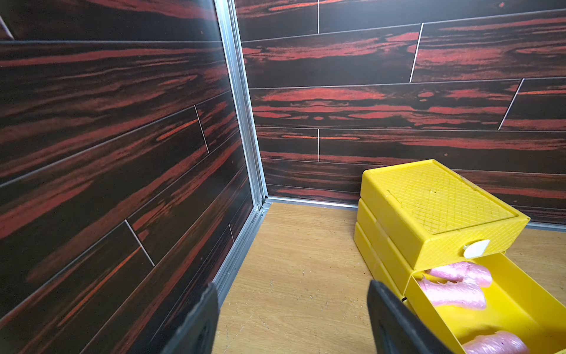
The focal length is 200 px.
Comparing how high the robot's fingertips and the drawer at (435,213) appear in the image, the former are lower.
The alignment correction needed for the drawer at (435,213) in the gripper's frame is 24.6 centimetres to the right and 11.1 centimetres down.
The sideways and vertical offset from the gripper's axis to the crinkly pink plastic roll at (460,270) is 31.2 centimetres to the right and 21.5 centimetres down.
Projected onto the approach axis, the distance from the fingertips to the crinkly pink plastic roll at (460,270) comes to 18.9 centimetres.
